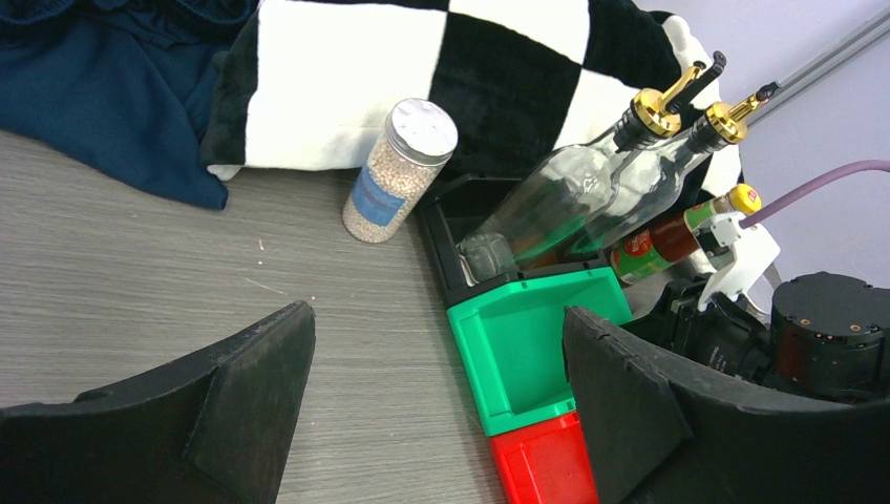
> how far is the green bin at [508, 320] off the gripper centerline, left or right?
72 millimeters to the right.
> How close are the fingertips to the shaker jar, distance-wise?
217 millimeters.
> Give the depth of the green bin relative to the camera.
491 millimeters.
